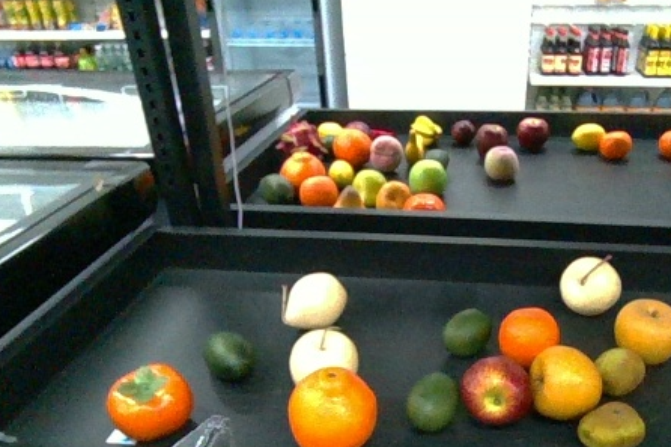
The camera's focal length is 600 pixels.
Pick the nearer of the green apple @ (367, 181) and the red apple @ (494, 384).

the red apple

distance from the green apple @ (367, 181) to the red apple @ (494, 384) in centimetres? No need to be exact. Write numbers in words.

seventy-two centimetres

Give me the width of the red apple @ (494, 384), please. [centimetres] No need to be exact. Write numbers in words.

eight centimetres

